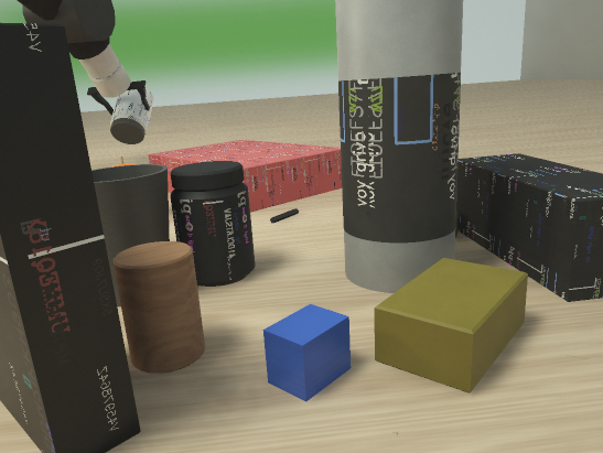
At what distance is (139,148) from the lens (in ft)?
4.659

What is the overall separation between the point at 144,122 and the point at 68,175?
3.044 feet

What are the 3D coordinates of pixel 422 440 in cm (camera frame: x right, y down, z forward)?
(5.4, 9.6, 22.3)

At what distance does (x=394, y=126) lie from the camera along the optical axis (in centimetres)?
34.0

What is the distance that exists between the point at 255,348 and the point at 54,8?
2.553 feet

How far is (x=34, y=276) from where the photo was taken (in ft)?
0.626

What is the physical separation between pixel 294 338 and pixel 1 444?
150mm

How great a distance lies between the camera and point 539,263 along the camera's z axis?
0.373 m

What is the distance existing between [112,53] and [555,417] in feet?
3.186

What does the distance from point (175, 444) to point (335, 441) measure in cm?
7.4

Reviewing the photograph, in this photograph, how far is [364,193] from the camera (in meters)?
0.364

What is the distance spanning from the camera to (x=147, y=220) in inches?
14.26

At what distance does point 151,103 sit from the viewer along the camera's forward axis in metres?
1.110

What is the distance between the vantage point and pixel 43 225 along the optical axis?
0.190 meters

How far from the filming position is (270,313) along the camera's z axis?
1.162 ft

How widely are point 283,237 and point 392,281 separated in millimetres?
178

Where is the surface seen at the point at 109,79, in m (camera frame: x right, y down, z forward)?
(-0.377, -0.288, 0.973)

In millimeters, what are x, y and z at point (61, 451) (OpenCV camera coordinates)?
(-103, 96, 209)
